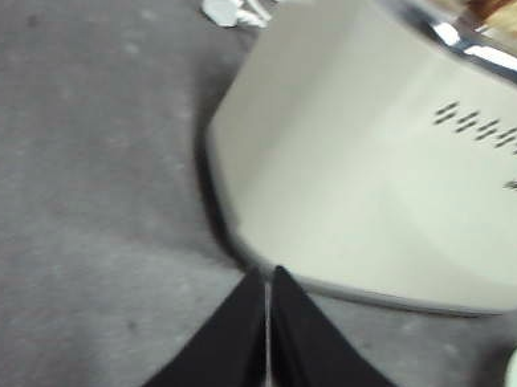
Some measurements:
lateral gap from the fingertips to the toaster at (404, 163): right 7 cm
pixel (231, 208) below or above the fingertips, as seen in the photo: above
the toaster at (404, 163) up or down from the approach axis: down
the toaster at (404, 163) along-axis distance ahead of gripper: 17 cm
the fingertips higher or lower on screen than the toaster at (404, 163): lower
